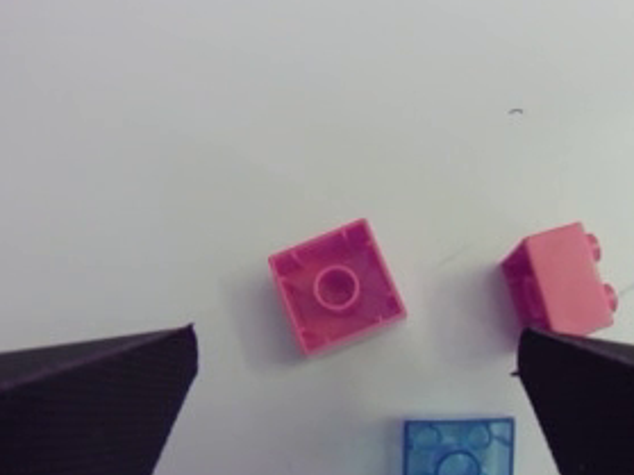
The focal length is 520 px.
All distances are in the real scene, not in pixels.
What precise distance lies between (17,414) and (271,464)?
11.8 cm

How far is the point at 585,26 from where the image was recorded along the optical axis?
181mm

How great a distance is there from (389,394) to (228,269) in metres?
0.068

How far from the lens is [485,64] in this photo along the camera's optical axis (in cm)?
18.3

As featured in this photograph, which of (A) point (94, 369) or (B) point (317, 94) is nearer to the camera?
(A) point (94, 369)

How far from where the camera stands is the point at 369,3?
0.647 ft

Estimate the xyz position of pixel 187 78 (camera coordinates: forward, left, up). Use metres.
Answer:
(0.200, 0.054, 0.064)

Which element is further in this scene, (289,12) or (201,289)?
(289,12)

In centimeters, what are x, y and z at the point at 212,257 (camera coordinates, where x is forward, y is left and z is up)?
(17.8, 3.7, -0.7)

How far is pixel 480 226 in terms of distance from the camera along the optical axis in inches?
6.61

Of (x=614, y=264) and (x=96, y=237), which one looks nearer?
(x=614, y=264)

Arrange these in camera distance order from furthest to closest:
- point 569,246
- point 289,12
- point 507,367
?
1. point 289,12
2. point 507,367
3. point 569,246

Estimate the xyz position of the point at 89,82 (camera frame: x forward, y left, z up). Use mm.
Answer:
(208, 102, 67)

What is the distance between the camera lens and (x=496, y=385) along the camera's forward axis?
0.154 meters

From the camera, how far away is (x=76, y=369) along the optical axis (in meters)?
0.068

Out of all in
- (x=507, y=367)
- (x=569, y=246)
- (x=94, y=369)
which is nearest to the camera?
(x=94, y=369)

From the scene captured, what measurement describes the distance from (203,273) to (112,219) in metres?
0.045

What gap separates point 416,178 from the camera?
17.5 centimetres

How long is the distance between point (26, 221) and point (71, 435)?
0.525 feet

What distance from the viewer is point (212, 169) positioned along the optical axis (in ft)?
0.615

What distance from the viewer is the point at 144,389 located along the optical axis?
0.288 ft

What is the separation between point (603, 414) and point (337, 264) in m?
0.092

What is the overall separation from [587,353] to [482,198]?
0.316 feet
